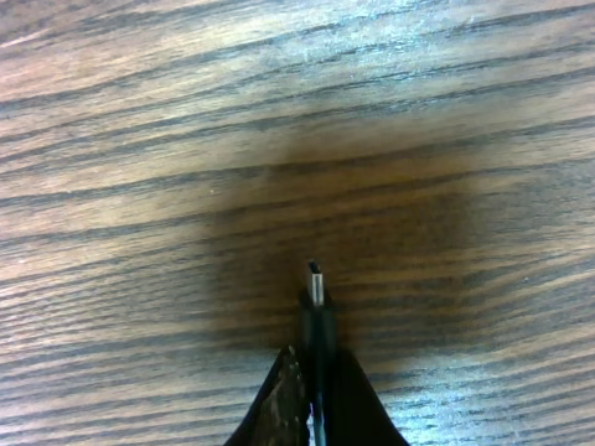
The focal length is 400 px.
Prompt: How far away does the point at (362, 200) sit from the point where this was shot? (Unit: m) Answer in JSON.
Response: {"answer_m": 0.089}

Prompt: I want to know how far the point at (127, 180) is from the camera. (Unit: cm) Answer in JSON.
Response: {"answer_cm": 9.6}

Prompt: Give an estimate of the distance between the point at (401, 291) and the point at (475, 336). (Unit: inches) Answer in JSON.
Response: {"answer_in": 0.8}

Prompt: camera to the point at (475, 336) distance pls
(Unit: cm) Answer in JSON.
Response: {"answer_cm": 9.1}

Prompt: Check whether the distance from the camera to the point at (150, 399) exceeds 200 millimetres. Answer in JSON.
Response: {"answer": false}

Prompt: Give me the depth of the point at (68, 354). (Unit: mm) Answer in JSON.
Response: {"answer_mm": 109}

